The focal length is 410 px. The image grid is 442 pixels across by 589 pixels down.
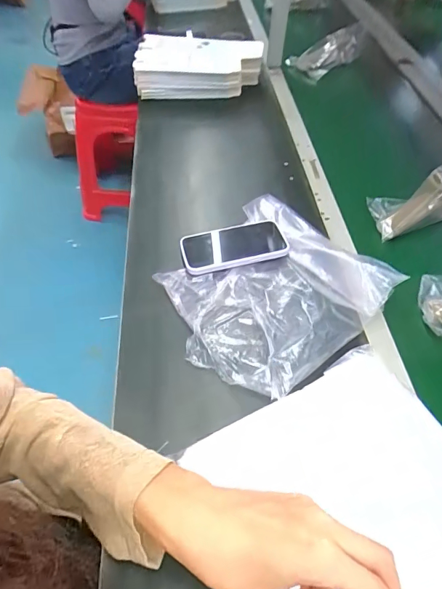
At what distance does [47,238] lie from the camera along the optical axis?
65.27 inches

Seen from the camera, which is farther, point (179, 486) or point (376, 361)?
point (376, 361)

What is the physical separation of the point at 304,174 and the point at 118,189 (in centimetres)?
108.2

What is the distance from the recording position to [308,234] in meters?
0.597

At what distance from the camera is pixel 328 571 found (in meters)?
0.231

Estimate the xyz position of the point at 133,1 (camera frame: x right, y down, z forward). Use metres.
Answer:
(-0.253, -0.846, 1.178)

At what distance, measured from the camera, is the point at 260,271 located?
0.572 metres

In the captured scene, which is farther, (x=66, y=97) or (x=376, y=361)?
(x=66, y=97)

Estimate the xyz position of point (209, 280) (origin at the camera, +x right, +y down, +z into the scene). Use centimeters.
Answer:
(-1.6, -2.0, 56.2)

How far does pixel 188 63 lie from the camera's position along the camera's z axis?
2.939 feet

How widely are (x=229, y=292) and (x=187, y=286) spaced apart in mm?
58

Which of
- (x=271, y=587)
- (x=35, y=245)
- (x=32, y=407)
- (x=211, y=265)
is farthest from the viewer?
(x=35, y=245)

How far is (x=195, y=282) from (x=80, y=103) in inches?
42.63

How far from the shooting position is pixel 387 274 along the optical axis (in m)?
0.502

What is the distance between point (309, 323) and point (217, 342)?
114 millimetres

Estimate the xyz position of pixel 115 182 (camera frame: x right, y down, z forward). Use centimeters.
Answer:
(-42.8, -45.5, 166.3)

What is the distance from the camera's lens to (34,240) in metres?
1.649

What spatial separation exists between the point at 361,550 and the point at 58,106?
192.8 centimetres

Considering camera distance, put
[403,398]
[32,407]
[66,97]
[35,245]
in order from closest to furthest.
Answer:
[32,407]
[403,398]
[35,245]
[66,97]

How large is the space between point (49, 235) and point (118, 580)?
152.4cm

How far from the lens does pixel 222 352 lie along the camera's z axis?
1.622 feet

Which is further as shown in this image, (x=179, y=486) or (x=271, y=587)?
(x=179, y=486)

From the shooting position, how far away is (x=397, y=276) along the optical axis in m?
0.502
